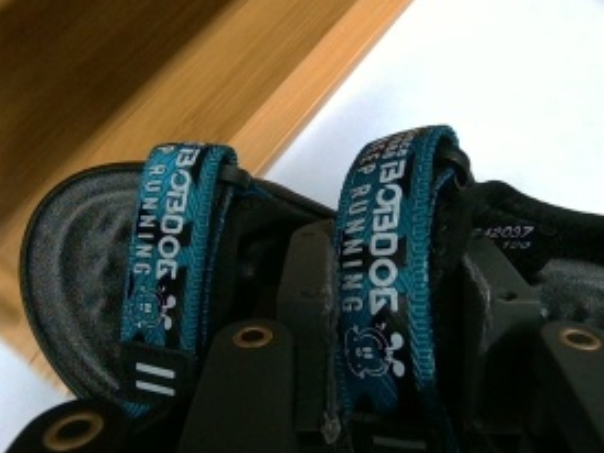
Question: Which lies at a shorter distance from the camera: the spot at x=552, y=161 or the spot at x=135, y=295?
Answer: The spot at x=135, y=295.

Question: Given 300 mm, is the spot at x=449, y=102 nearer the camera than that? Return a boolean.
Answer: True

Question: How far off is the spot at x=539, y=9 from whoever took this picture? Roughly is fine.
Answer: ~246 mm.

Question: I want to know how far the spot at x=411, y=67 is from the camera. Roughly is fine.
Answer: ~238 mm.

